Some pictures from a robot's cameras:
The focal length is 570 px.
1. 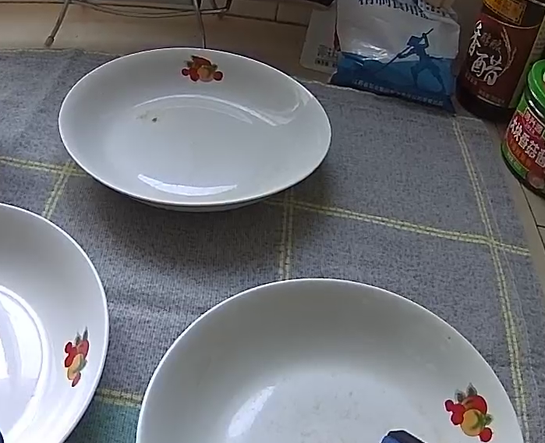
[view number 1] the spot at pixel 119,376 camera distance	270 millimetres
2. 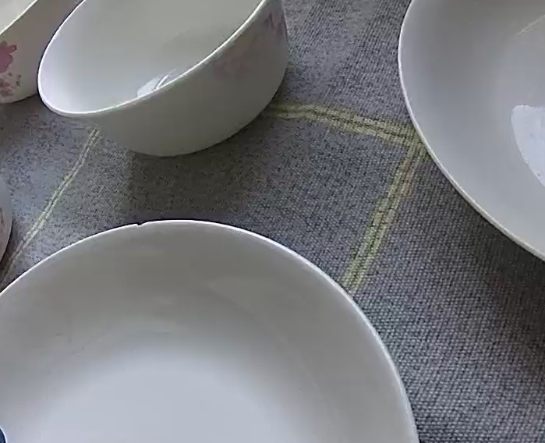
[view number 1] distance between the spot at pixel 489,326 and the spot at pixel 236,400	166 millimetres
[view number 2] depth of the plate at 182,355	178 millimetres
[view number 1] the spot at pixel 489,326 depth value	332 millimetres
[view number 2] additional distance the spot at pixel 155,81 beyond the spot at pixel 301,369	118 millimetres
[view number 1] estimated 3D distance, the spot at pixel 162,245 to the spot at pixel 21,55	260 millimetres
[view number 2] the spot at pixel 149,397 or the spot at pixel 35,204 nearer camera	The spot at pixel 149,397
